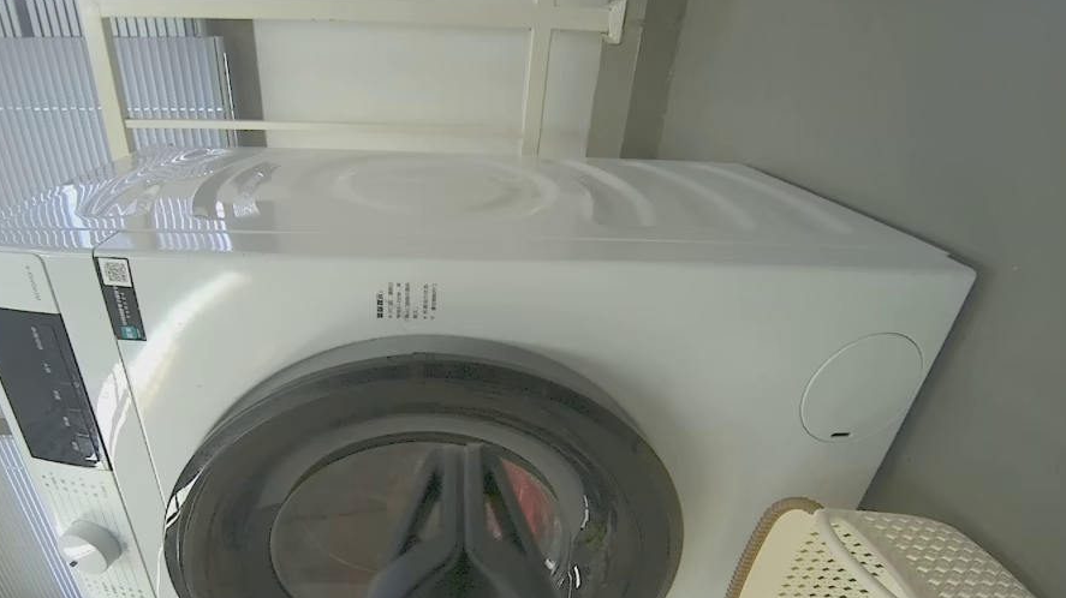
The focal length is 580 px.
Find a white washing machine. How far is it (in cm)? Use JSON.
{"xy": [271, 316], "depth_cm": 41.2}
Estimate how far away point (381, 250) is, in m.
0.40
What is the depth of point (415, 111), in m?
1.02
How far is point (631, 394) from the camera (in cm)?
45.7
